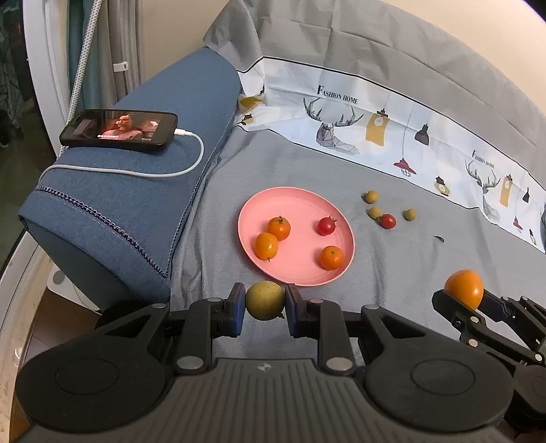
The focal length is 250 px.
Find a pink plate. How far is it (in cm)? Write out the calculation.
Location: (294, 265)
Endpoints: (245, 203), (345, 269)
Apparent size = √((345 - 245)² + (269 - 203)²) = 120 px
Real size ≈ 19.7 cm
Distance = focal length × real size / apparent size = 250 × 19.7 / 120 = 41.0 cm
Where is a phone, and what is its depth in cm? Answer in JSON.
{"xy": [131, 130], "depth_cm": 27.2}
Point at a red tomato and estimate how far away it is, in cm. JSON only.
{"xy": [327, 225], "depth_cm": 43.0}
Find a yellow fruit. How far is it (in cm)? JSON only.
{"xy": [264, 299], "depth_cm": 12.6}
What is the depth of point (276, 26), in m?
0.522
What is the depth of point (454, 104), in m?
0.584
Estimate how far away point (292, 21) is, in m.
0.515
